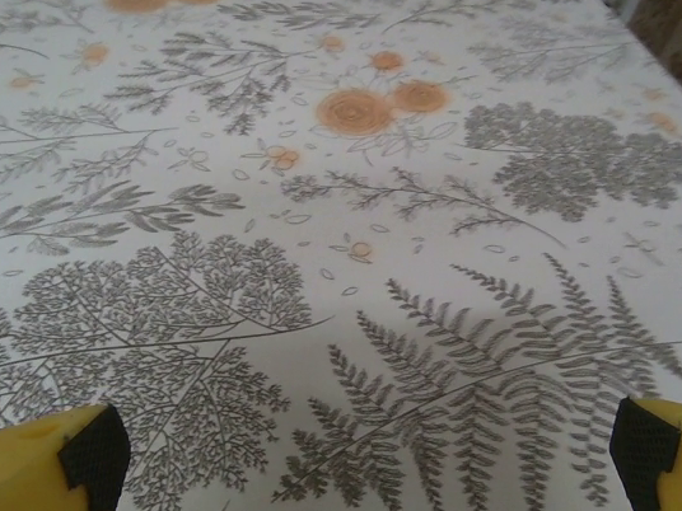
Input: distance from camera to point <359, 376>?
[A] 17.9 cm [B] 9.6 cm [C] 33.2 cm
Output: A
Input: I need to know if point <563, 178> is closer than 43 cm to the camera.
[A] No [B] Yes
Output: B
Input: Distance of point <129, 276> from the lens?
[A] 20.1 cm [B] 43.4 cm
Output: A
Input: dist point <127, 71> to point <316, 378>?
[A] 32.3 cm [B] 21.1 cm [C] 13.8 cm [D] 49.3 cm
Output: B
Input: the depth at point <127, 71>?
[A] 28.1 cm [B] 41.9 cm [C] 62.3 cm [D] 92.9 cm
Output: A
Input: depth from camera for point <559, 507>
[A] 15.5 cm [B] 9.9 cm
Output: A
